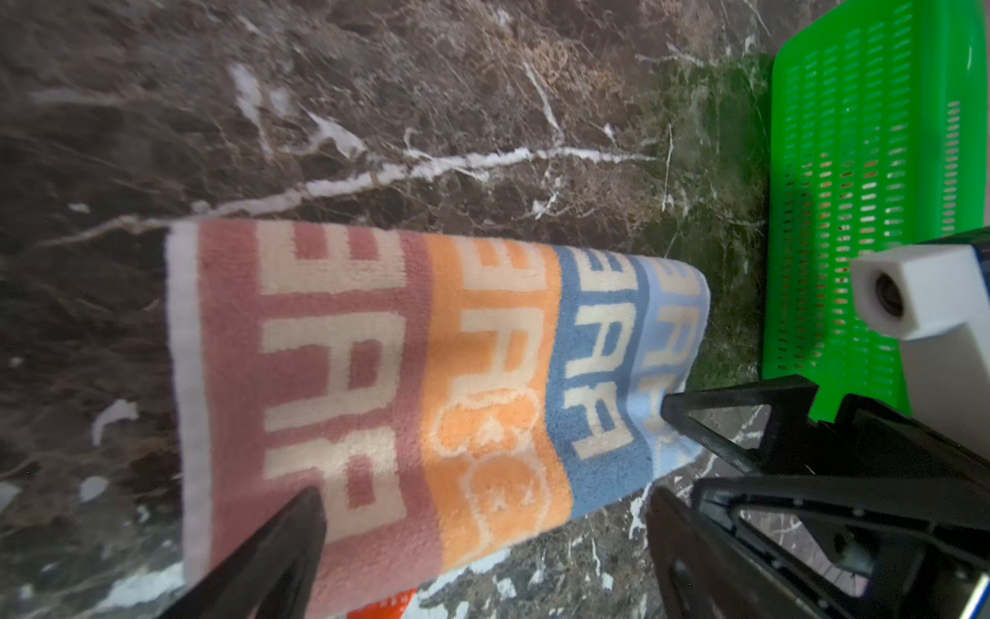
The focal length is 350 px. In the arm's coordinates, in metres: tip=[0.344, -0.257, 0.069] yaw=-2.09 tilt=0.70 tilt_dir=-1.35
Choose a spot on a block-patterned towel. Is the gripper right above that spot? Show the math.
Block-patterned towel: pixel (441, 377)
Going straight down, the gripper lands at: (414, 449)
Error right in the image: about 0.009 m
Error up in the image: about 0.026 m
Image right, in the arm's axes = (cos(yaw), sin(yaw)) = (cos(-2.09), sin(-2.09)) = (-0.496, -0.868)
Image up, in the arm's axes = (-sin(yaw), cos(yaw)) = (0.868, -0.496)
Move = error right * image right + error up * image up = 0.009 * (-0.496, -0.868) + 0.026 * (0.868, -0.496) = (0.018, -0.021) m
Goal = tip + move = (0.344, -0.257) + (0.018, -0.021) = (0.362, -0.278) m
Distance to move = sqrt(0.018^2 + (-0.021)^2) = 0.028 m
Lined up (within 0.02 m)? 0.028 >= 0.02, so no
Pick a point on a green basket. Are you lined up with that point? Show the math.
Green basket: pixel (878, 86)
Going straight down, the gripper lands at: (414, 449)
Error right in the image: about 0.314 m
Error up in the image: about 0.194 m
Image right, in the arm's axes = (cos(yaw), sin(yaw)) = (cos(-2.09), sin(-2.09)) = (-0.496, -0.868)
Image up, in the arm's axes = (-sin(yaw), cos(yaw)) = (0.868, -0.496)
Move = error right * image right + error up * image up = 0.314 * (-0.496, -0.868) + 0.194 * (0.868, -0.496) = (0.013, -0.369) m
Goal = tip + move = (0.344, -0.257) + (0.013, -0.369) = (0.357, -0.626) m
Distance to move = sqrt(0.013^2 + (-0.369)^2) = 0.369 m
Lined up (within 0.02 m)? 0.369 >= 0.02, so no
